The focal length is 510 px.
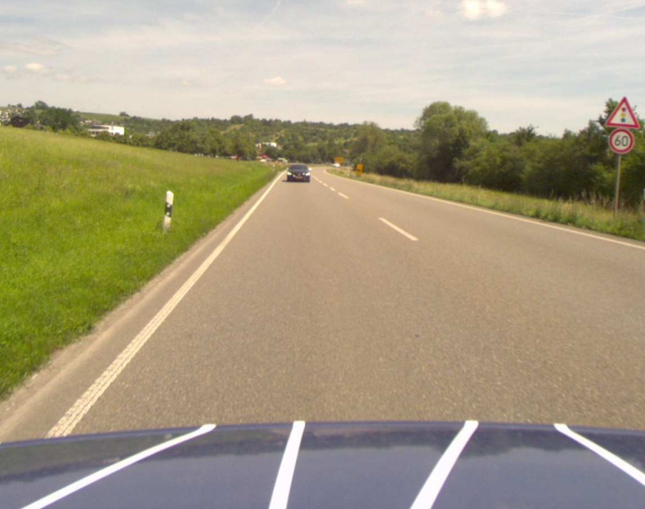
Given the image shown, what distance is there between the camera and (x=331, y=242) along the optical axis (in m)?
10.6

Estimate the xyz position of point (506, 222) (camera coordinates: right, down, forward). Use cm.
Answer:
(480, -89, 1368)

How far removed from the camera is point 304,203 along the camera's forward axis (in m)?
20.1

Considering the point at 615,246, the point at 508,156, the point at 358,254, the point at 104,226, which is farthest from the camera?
the point at 508,156

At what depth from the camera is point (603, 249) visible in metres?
9.76

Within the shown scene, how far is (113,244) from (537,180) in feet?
189

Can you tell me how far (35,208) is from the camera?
11.5 m

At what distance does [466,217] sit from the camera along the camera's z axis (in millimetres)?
15013

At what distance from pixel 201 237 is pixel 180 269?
2328 millimetres

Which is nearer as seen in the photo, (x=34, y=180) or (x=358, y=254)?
(x=358, y=254)

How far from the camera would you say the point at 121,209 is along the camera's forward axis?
1347cm

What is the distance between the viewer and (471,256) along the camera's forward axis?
352 inches

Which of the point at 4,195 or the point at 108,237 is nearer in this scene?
the point at 108,237

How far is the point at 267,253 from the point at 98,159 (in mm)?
17345

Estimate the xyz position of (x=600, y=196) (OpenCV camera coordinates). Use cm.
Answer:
(2732, -602, 5141)

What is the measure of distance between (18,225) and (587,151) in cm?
5496

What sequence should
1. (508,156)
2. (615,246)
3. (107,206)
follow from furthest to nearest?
(508,156) > (107,206) > (615,246)

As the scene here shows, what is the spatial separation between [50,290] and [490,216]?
12714 millimetres

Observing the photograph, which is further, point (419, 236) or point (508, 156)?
point (508, 156)

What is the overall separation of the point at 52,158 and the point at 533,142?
60276 millimetres

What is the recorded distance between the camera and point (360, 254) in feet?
30.4

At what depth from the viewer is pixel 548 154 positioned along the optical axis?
5954 cm

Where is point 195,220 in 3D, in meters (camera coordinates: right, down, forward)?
(-3.07, -0.82, 12.06)
